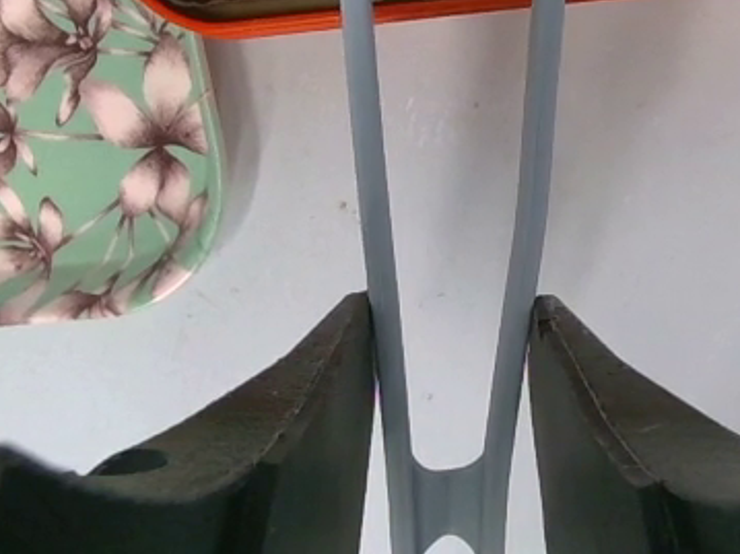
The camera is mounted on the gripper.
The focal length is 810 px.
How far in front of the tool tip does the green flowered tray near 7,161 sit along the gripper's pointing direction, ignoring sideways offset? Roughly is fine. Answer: The green flowered tray near 7,161: 3 inches.
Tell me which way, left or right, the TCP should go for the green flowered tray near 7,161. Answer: left
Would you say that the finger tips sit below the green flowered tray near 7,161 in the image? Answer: Yes.
